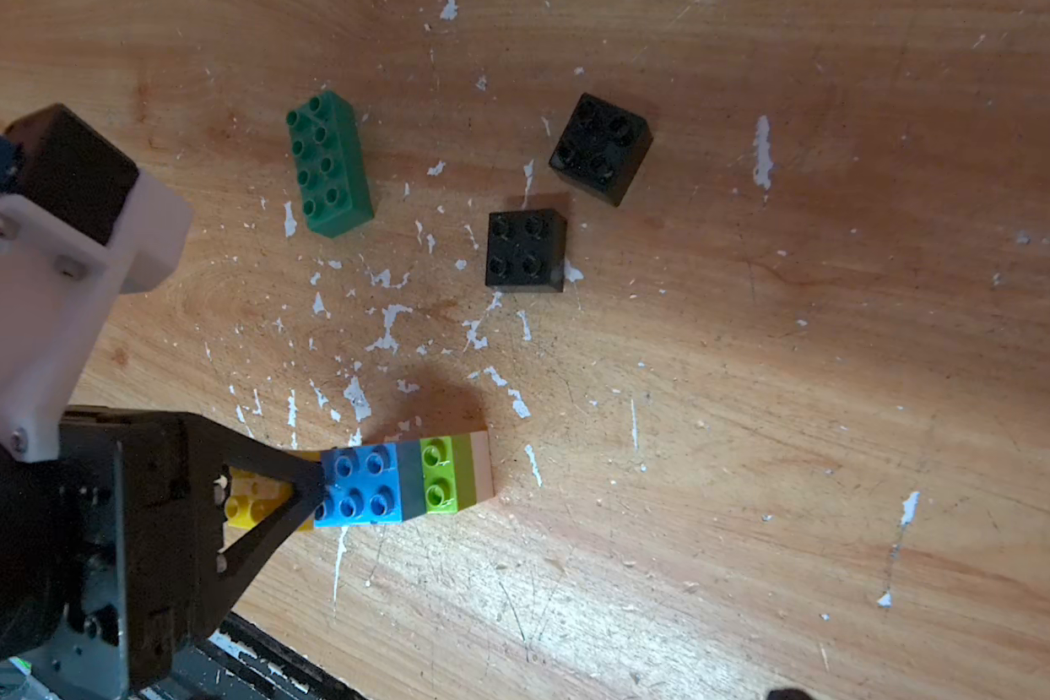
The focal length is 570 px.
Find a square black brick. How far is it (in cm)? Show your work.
Position in the image: (604, 143)
Opposite edges: (563, 129), (638, 166)
Span in the image = sqrt((638 - 563)^2 + (166 - 129)^2) = 84 px
Physical span: about 3.6 cm
Distance from the camera = focal length * physical span / span in the image = 570 * 3.6 / 84 = 24.4 cm
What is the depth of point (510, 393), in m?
0.279
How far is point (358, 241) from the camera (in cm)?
31.9
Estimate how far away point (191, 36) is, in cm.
37.7
